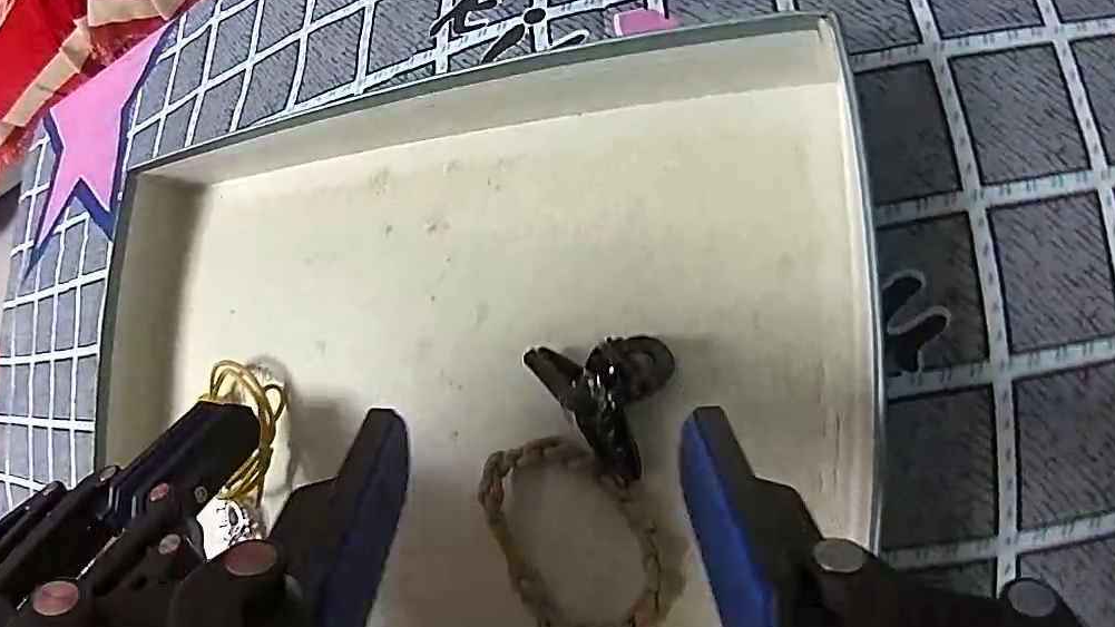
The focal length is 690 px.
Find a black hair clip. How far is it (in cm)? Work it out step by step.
Location: (624, 371)
Endpoints: (574, 421), (670, 351)
Size in pixels = √((670 − 574)² + (421 − 351)²) = 119 px
Real size ≈ 3.0 cm
Distance = focal length × real size ÷ size in pixels = 690 × 3.0 ÷ 119 = 17.4 cm
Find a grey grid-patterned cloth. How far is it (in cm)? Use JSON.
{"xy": [1069, 401], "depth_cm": 12.7}
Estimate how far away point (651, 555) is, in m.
0.16
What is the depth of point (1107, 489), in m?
0.12
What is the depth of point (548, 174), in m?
0.20
